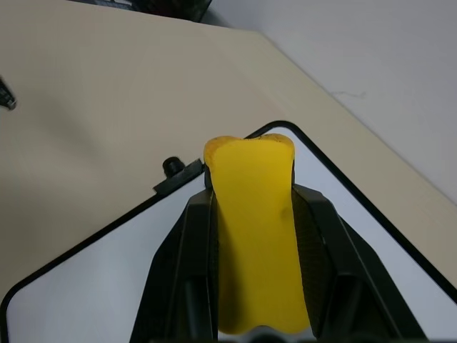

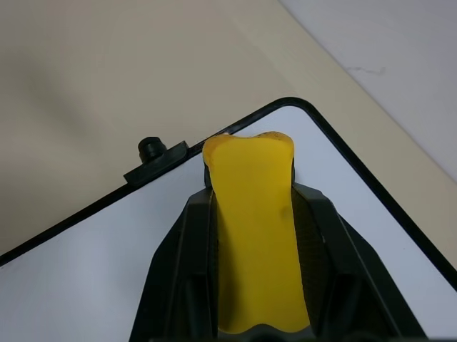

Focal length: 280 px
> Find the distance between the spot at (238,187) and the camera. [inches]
3.8 inches
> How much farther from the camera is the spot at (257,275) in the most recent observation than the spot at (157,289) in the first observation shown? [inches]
1.1 inches
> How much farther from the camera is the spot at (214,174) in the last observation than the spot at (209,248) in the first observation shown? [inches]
1.2 inches
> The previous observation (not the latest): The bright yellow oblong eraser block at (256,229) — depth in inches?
3.7 inches
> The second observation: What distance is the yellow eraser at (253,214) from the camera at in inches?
3.7 inches
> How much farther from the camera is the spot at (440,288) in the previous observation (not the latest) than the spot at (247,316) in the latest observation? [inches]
0.9 inches
